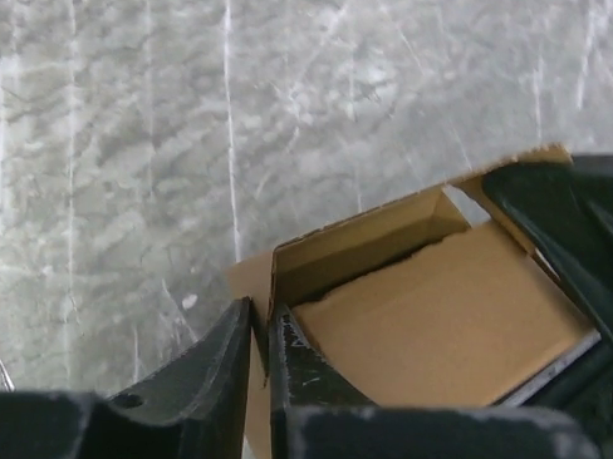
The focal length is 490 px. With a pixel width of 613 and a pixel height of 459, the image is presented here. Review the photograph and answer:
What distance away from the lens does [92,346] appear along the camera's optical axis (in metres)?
0.214

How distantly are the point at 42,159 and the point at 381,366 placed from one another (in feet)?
0.553

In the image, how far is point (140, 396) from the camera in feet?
0.246

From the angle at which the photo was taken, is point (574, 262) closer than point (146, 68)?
Yes

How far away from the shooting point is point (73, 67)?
0.726 ft

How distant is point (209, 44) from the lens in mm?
252

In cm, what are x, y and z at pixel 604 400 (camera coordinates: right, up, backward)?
(21.3, -12.3, -35.3)

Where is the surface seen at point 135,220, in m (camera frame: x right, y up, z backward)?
(-0.081, 0.004, -0.228)

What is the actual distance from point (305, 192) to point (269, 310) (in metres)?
0.143

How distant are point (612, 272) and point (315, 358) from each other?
4.94 inches

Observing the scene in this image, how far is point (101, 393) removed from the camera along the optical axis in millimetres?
214

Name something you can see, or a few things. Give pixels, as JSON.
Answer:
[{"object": "wall", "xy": [254, 315]}]

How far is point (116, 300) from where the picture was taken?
221 millimetres

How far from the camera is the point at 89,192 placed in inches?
8.65

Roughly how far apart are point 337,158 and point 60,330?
0.548 feet

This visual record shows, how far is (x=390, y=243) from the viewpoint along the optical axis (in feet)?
0.723

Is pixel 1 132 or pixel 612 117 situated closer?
pixel 1 132
